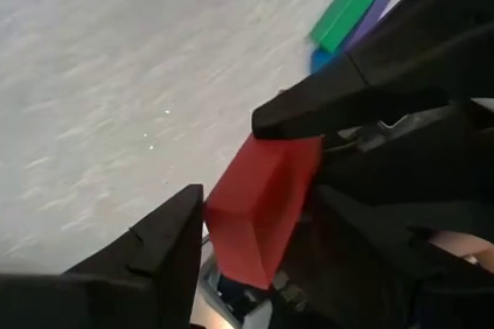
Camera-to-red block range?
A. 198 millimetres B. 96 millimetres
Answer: B
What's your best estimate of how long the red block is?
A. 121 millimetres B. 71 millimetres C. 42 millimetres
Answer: C
